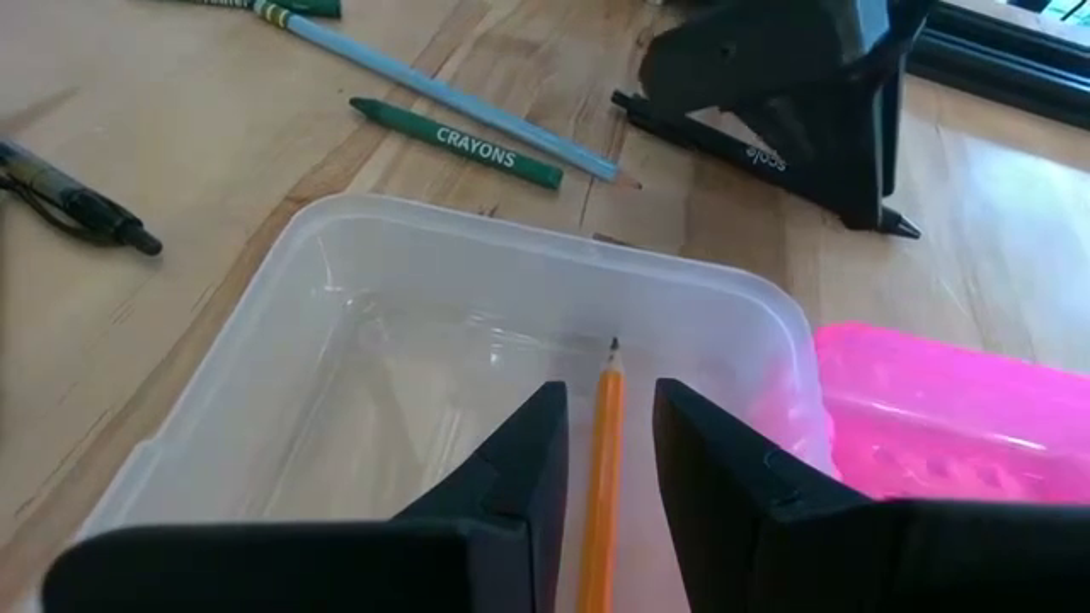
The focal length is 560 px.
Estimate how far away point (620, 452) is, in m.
0.150
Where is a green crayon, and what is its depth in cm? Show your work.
Location: (455, 140)
Opposite edges: (349, 100), (561, 181)
Size in pixels = √((561 - 349)² + (181 - 100)²) = 227 px
Real size ≈ 8.7 cm
Distance from the camera = focal length · real size / size in pixels = 560 · 8.7 / 227 = 21.5 cm
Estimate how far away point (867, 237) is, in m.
0.231
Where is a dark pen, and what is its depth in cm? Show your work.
Location: (77, 201)
Opposite edges: (61, 229), (85, 188)
Size in pixels = √((85 - 61)² + (229 - 188)²) = 48 px
Real size ≈ 1.4 cm
Distance from the camera = focal length · real size / size in pixels = 560 · 1.4 / 48 = 16.3 cm
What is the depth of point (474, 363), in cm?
15.9
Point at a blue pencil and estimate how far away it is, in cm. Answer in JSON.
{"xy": [460, 103], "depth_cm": 22.7}
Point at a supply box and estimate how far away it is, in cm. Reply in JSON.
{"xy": [341, 256], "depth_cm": 15.1}
